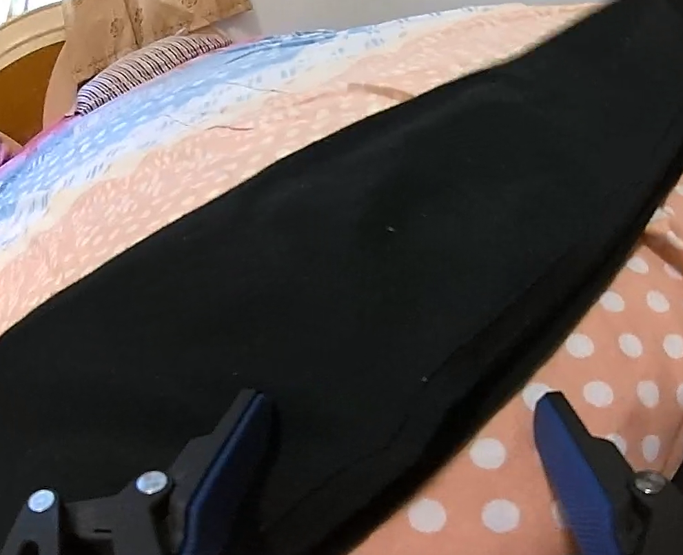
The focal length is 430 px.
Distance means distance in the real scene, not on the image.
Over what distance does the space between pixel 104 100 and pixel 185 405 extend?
58.86 inches

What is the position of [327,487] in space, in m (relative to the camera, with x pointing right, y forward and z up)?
(-0.005, 0.107, -0.058)

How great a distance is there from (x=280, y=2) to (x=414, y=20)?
5.001ft

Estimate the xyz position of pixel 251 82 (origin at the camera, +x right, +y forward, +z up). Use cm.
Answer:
(-14.9, 60.1, 30.3)

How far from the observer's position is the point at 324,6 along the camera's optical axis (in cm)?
190.1

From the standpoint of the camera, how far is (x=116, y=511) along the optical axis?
6.8 centimetres

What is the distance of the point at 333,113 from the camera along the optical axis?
0.331 m

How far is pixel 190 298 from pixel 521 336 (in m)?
0.127

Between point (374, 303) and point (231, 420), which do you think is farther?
point (374, 303)

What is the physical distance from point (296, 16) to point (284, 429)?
2.265 meters

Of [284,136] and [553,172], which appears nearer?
[553,172]

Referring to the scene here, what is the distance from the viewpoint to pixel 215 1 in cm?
157.7

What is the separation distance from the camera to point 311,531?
0.328ft

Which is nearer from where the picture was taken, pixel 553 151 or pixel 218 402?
pixel 218 402

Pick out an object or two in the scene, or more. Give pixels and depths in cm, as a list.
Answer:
- bed [655, 360]: 11.8 cm

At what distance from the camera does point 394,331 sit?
13.8cm

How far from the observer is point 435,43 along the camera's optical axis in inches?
18.23

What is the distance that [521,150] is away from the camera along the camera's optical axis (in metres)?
0.188
